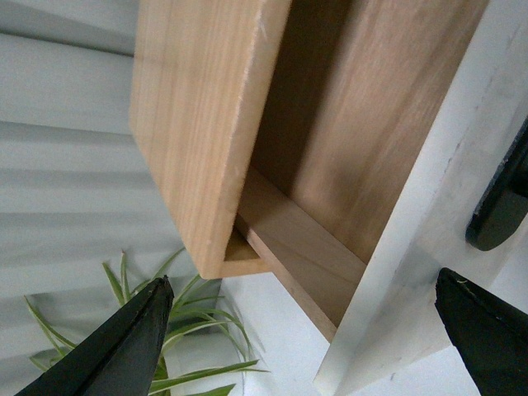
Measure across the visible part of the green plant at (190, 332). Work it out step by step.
Physical size ≈ 14.4 cm
Opposite edges: (180, 292), (203, 377)
Size in pixels = √((203 − 180)² + (377 − 292)²) = 88 px
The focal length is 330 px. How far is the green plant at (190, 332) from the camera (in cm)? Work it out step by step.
Distance from the camera = focal length × physical size / size in pixels = 330 × 14.4 / 88 = 54.0 cm
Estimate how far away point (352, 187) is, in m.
0.185
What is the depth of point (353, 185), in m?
0.185
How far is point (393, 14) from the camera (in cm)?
16.4
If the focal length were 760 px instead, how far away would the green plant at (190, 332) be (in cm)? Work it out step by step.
Distance from the camera = focal length × physical size / size in pixels = 760 × 14.4 / 88 = 124.4 cm
